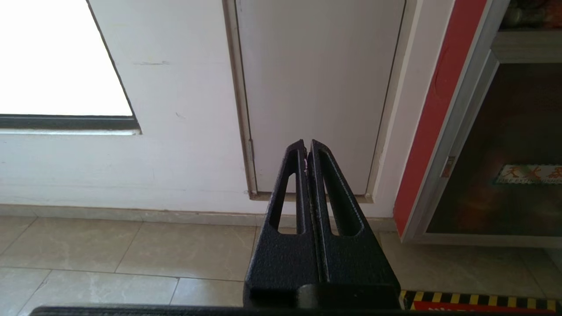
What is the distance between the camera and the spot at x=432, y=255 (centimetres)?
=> 127.6
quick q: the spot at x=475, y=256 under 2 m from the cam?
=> yes
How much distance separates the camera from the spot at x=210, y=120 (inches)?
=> 43.4
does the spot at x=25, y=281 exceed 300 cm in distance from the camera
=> no
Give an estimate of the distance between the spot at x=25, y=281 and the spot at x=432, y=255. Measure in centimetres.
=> 183.3
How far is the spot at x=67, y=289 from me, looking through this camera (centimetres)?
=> 125.2
